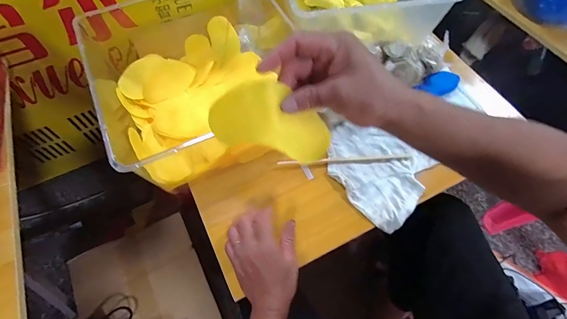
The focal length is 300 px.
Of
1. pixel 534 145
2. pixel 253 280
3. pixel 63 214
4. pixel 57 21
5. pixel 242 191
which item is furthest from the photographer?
pixel 63 214

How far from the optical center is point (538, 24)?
1.974ft

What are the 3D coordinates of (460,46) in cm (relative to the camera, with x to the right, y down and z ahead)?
(52.5, -33.3, 88.7)

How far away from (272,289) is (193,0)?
2.135 feet

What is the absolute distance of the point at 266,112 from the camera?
10.78 inches

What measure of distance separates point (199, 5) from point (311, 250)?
2.013ft

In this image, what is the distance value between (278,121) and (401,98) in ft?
0.357

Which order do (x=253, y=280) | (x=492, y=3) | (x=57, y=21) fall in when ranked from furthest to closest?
(x=492, y=3) > (x=57, y=21) > (x=253, y=280)

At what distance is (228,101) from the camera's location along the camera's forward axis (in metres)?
0.277

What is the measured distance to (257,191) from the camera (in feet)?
1.611

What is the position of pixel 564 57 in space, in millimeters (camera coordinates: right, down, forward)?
(543, -197, 578)

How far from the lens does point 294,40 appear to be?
25.3 cm

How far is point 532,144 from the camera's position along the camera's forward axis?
269 mm

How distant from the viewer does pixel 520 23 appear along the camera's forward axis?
2.037 feet

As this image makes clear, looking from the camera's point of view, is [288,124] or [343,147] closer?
[288,124]

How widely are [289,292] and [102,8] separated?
0.648 m

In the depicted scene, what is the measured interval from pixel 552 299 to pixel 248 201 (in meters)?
0.707

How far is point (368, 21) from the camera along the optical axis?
1.813 ft

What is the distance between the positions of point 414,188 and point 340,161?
0.408 feet

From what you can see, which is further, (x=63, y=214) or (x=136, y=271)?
(x=63, y=214)

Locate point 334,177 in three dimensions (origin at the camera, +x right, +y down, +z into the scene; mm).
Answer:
(83, 29, 485)

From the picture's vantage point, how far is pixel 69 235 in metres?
0.935
